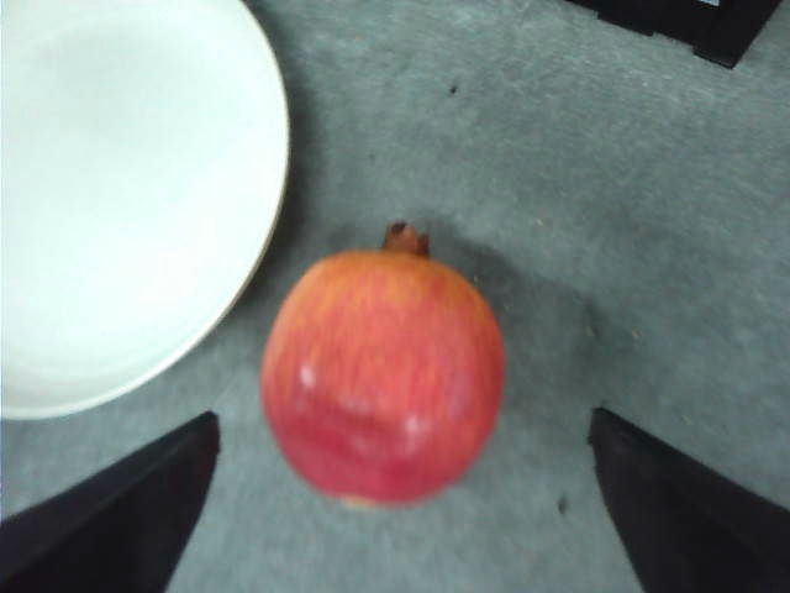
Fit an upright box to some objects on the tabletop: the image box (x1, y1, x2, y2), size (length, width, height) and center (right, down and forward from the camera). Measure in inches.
1. red pomegranate: [260, 222, 504, 504]; [2.8, 2.7, 2.9]; [0.0, 0.9, 7.1] in

